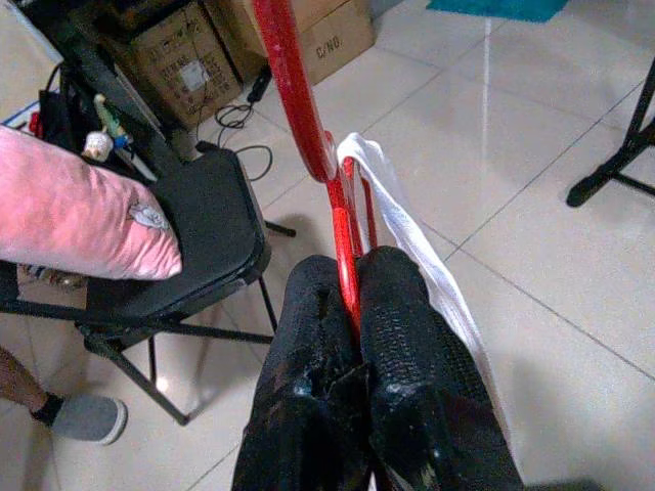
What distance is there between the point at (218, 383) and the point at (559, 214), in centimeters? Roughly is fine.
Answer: 93 cm
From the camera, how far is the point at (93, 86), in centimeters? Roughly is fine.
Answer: 135 cm
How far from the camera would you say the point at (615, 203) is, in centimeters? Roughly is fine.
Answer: 97 cm
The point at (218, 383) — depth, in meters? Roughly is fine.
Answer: 1.05 m
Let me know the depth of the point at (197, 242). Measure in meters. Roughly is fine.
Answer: 0.81 m
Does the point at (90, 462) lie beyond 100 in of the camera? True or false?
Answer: false
